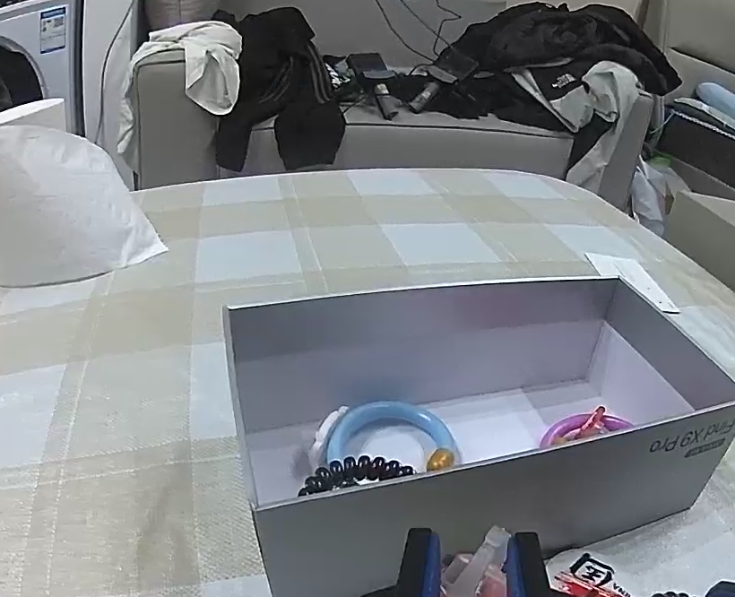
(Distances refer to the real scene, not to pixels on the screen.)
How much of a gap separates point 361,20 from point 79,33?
0.86m

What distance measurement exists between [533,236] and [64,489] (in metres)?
0.39

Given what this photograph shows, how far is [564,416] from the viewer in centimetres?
24.7

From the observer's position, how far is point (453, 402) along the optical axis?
0.25 meters

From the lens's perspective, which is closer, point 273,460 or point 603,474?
point 603,474

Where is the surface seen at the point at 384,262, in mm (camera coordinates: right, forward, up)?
(12, 384, 25)

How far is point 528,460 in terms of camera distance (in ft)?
0.46

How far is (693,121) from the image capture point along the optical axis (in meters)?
1.82

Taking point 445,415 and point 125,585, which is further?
point 445,415

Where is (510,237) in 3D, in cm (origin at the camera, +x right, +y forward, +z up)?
(11.5, 44.2, 5.2)

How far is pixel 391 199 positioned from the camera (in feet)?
1.64

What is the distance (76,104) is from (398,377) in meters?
1.34

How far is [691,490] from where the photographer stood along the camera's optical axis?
0.610 feet

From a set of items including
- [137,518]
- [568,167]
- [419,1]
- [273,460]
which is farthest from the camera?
[419,1]

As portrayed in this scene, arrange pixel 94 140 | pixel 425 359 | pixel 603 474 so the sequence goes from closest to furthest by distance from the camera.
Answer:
pixel 603 474
pixel 425 359
pixel 94 140

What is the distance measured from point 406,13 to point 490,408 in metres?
1.70

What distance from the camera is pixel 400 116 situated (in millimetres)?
1294

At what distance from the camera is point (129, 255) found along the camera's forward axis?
37.5 centimetres

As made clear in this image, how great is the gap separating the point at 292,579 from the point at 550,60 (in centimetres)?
154.0

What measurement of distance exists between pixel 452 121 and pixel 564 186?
2.550 feet

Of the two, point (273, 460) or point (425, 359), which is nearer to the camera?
point (273, 460)

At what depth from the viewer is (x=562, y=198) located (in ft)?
1.81

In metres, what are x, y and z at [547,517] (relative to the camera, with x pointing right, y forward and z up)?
(0.057, 0.159, -0.069)
